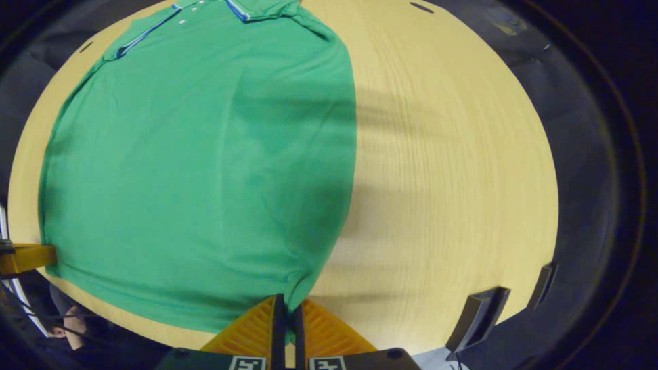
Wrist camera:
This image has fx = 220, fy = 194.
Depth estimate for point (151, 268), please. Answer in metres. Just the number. 0.111
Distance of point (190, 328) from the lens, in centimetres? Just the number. 10.9
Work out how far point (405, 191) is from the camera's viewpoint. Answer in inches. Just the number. 5.9
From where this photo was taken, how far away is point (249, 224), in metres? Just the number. 0.129
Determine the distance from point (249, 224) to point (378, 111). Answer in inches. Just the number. 5.3
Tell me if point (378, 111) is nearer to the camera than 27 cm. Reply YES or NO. YES.
